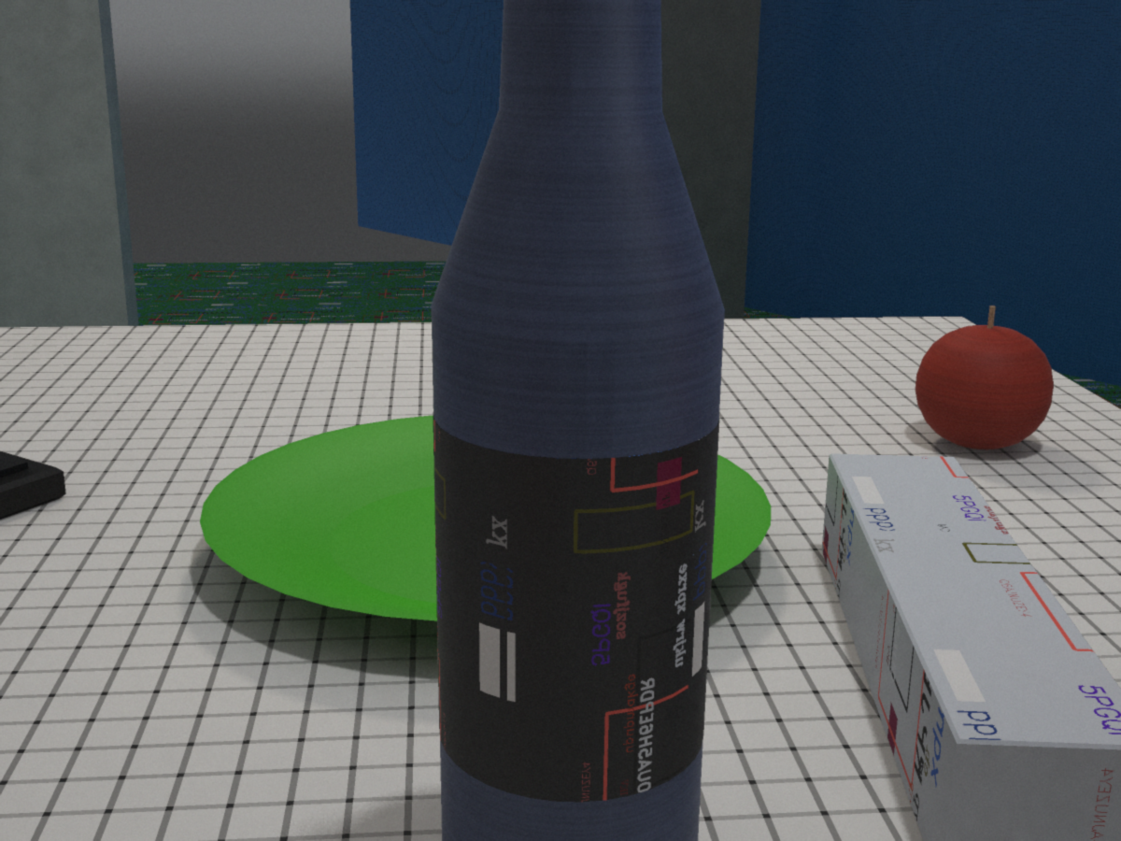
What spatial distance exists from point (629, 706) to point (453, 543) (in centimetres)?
4.9

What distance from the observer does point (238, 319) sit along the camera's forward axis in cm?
389.9

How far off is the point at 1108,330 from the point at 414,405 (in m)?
3.02

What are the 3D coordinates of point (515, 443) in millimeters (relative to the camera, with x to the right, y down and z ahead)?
(-9, 4, 246)

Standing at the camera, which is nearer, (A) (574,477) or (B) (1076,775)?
(A) (574,477)

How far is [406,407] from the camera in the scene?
2.179 feet

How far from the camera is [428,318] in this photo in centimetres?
393.7

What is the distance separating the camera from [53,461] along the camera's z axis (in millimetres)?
581

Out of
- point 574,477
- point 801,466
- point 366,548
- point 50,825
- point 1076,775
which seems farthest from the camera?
point 801,466

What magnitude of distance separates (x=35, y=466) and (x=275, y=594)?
0.15 meters

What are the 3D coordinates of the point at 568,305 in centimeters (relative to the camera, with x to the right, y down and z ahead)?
(0.1, -2.1, 23.8)

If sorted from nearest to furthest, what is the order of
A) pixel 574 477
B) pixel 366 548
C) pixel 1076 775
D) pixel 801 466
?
pixel 574 477, pixel 1076 775, pixel 366 548, pixel 801 466

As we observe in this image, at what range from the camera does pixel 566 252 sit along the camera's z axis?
0.24 meters

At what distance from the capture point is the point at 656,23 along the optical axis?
0.24m

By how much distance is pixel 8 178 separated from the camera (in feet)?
9.55

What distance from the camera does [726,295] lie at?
12.521ft

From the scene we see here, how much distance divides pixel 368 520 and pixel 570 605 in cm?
26.6

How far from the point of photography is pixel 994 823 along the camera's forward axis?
0.30 metres

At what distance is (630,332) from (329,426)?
414 millimetres

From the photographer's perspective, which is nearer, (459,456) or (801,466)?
(459,456)

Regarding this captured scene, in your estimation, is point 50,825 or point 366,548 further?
point 366,548

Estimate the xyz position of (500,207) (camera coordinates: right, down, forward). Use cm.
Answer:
(-1.1, -4.0, 24.4)

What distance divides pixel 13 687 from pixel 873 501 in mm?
278
